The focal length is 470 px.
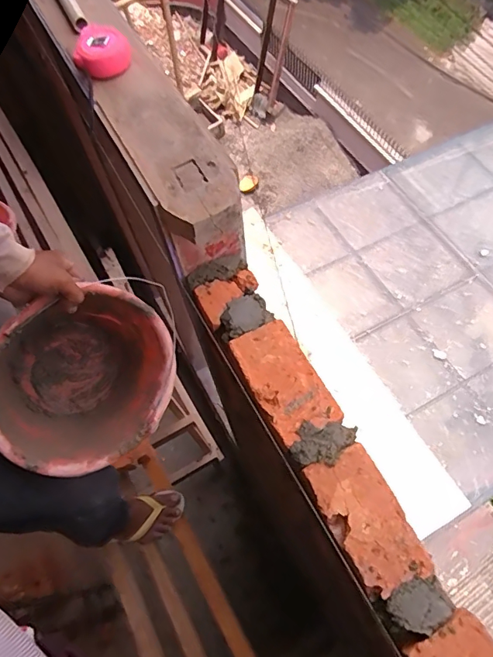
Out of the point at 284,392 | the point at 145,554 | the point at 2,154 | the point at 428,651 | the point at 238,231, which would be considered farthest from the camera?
the point at 2,154

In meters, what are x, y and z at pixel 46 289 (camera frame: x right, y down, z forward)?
(-0.238, -0.047, 0.555)

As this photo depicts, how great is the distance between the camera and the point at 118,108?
0.749 m

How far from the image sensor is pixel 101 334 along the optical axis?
780mm

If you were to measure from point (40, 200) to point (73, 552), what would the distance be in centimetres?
140.2

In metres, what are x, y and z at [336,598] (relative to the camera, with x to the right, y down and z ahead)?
(0.450, 1.345, 2.322)

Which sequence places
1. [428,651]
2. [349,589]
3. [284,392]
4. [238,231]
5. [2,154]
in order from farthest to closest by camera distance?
[349,589] → [2,154] → [238,231] → [284,392] → [428,651]

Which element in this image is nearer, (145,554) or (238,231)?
(238,231)

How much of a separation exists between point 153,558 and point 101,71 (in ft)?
3.552

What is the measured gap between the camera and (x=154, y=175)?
2.207 feet

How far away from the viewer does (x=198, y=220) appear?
626 millimetres

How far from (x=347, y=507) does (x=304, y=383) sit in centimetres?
18.6

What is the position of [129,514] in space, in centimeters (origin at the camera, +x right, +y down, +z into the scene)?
(-29.8, 47.4, 118.5)

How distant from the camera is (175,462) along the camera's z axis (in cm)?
230.5

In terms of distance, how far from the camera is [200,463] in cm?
241.2

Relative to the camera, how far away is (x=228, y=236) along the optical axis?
2.617 feet

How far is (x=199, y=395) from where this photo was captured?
280.9cm

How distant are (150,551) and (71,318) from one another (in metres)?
0.729

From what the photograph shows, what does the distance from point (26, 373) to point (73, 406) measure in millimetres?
88

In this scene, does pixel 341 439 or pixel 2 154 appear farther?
pixel 2 154

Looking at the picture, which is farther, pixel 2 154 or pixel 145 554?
pixel 2 154

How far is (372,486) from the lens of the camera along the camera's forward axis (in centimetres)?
64.9

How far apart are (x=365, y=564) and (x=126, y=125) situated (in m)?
0.721
